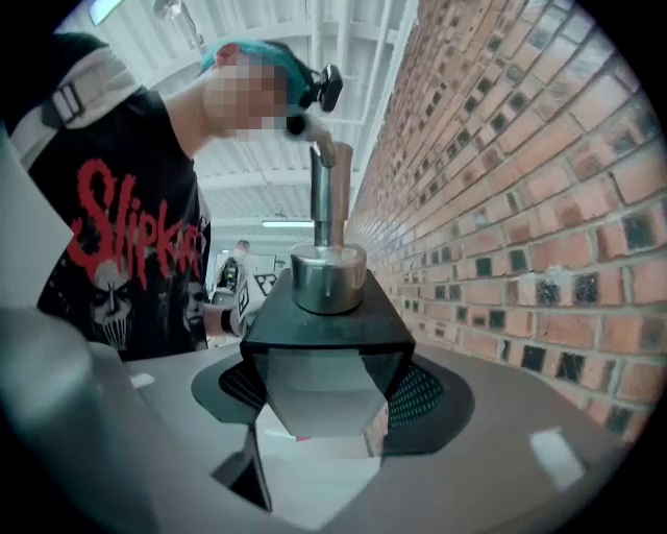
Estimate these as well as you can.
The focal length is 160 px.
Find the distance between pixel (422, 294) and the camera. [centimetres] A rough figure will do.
The camera is 55 cm from pixel (422, 294).
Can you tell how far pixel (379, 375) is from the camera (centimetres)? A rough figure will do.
It's about 7 cm away.
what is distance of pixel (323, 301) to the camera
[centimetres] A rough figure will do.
Its depth is about 8 cm.
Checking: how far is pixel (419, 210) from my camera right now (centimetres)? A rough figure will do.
Somewhere near 54 cm.
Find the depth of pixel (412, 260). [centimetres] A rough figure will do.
About 62 cm from the camera.
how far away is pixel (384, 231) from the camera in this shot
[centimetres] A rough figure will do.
It's 90 cm away.
